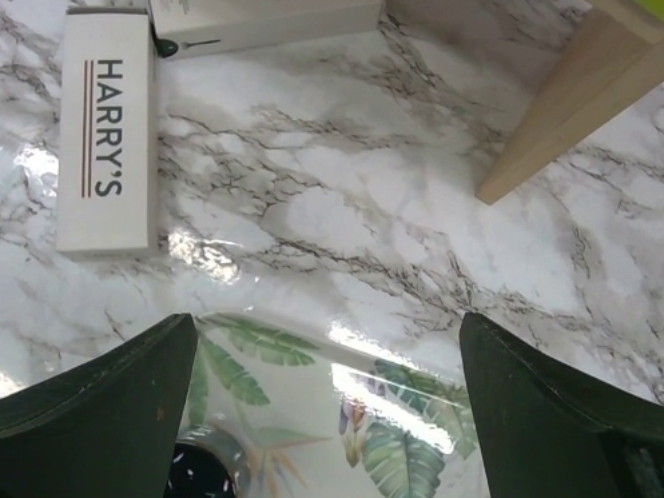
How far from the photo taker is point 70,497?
8.3 centimetres

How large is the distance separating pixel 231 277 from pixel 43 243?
131 millimetres

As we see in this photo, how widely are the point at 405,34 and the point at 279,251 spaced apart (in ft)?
0.671

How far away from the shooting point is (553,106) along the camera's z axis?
1.053 ft

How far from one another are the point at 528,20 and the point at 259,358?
35.0 cm

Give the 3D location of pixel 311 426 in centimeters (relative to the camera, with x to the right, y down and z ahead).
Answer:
(-1.3, 11.9, 35.0)

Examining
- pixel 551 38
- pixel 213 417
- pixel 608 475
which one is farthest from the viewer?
pixel 551 38

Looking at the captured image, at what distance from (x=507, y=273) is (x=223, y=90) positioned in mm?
253

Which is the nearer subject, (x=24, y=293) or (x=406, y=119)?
(x=24, y=293)

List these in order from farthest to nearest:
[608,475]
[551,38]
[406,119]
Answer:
[551,38]
[406,119]
[608,475]

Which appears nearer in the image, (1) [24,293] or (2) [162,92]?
(1) [24,293]

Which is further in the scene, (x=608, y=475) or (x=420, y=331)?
(x=420, y=331)

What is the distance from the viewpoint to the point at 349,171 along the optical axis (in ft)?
1.294

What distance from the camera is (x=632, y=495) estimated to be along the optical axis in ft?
0.194

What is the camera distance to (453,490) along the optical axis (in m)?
0.348

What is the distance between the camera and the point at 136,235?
1.109ft

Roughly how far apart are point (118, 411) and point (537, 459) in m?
0.077

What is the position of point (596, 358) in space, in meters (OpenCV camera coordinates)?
(0.198, 0.082, 0.383)

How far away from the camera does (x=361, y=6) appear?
1.268ft

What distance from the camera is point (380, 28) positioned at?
1.379ft

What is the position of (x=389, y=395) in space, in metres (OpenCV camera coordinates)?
(0.040, 0.101, 0.359)

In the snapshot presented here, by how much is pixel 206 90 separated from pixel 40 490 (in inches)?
14.19

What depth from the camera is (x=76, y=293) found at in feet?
1.180
